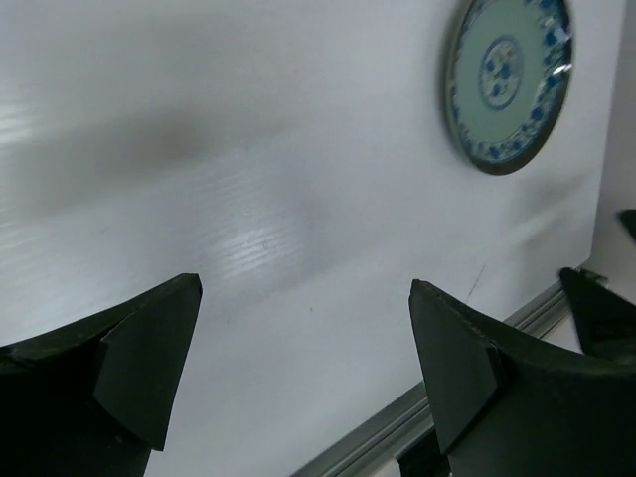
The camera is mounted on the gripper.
Q1. Along the viewing direction, how far away is the spot at x=50, y=430?
(A) 69 millimeters (B) 38 millimeters
A1. (A) 69 millimeters

Q2. In this photo, does the spot at x=201, y=183 lie less than 480 millimeters from the point the shot was taken from?
(A) No (B) Yes
A2. (B) Yes

Q3. Relative to the camera, is the spot at x=591, y=265 nearer than the spot at x=329, y=121?
(A) No (B) Yes
A3. (A) No

